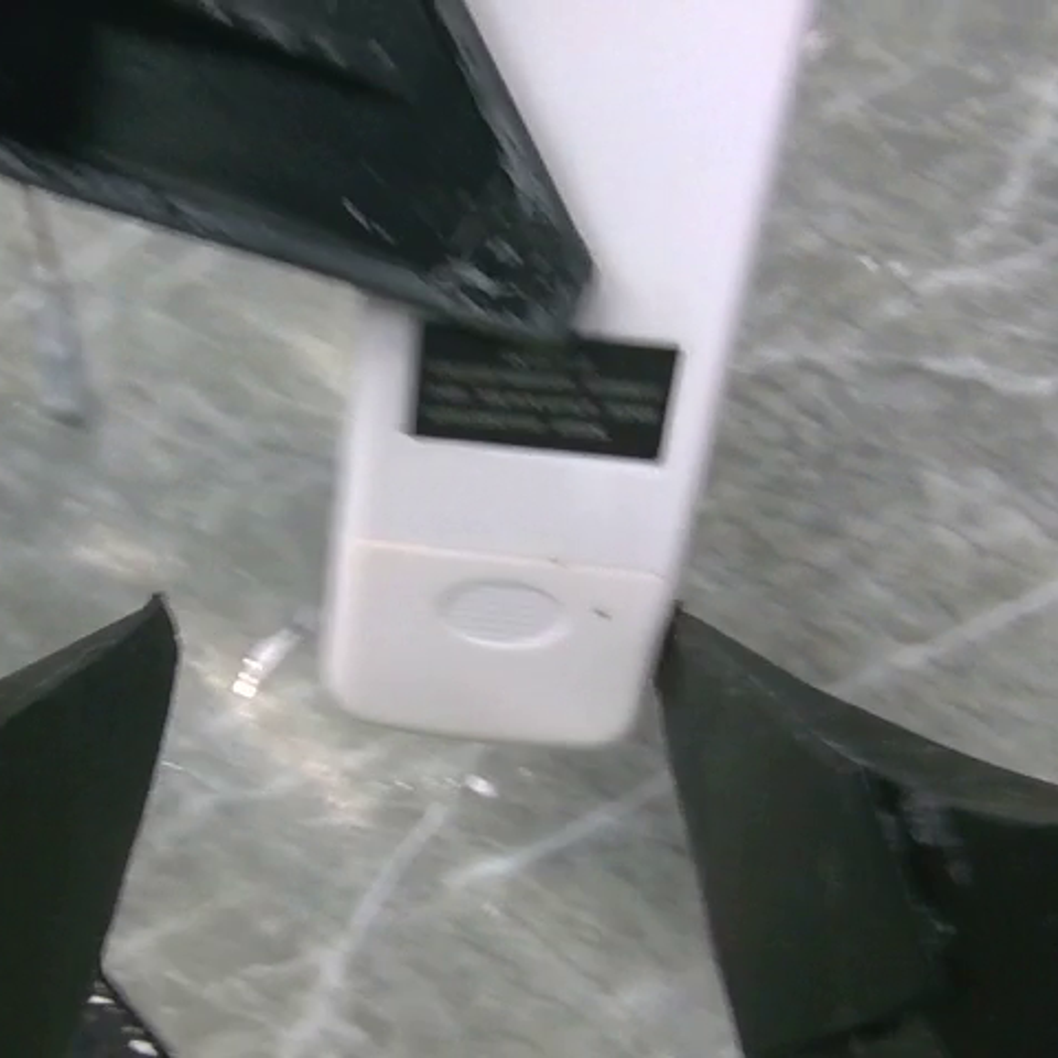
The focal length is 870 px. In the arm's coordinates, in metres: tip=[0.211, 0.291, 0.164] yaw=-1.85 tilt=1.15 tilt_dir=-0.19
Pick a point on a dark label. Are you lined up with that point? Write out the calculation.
Dark label: pixel (547, 393)
Spot straight below the gripper: (410, 631)
Error right in the picture ≈ 0.027 m
Error up in the picture ≈ 0.028 m
Picture right, in the arm's axes = (cos(yaw), sin(yaw)) = (cos(-1.85), sin(-1.85)) = (-0.276, -0.961)
Picture up, in the arm's axes = (-sin(yaw), cos(yaw)) = (0.961, -0.276)
Move = error right * picture right + error up * picture up = 0.027 * (-0.276, -0.961) + 0.028 * (0.961, -0.276) = (0.019, -0.034) m
Goal = tip + move = (0.211, 0.291) + (0.019, -0.034) = (0.230, 0.257) m
Length of the move = sqrt(0.019^2 + (-0.034)^2) = 0.039 m
Lined up (within 0.02 m)? 0.039 >= 0.02, so no
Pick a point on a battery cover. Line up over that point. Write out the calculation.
Battery cover: pixel (497, 640)
Spot straight below the gripper: (410, 631)
Error right in the picture ≈ 0.018 m
Error up in the picture ≈ -0.003 m
Picture right, in the arm's axes = (cos(yaw), sin(yaw)) = (cos(-1.85), sin(-1.85)) = (-0.276, -0.961)
Picture up, in the arm's axes = (-sin(yaw), cos(yaw)) = (0.961, -0.276)
Move = error right * picture right + error up * picture up = 0.018 * (-0.276, -0.961) + (-0.003) * (0.961, -0.276) = (-0.008, -0.016) m
Goal = tip + move = (0.211, 0.291) + (-0.008, -0.016) = (0.203, 0.275) m
Length of the move = sqrt((-0.008)^2 + (-0.016)^2) = 0.018 m
Lined up before moving (within 0.02 m)? 0.018 < 0.02, so yes
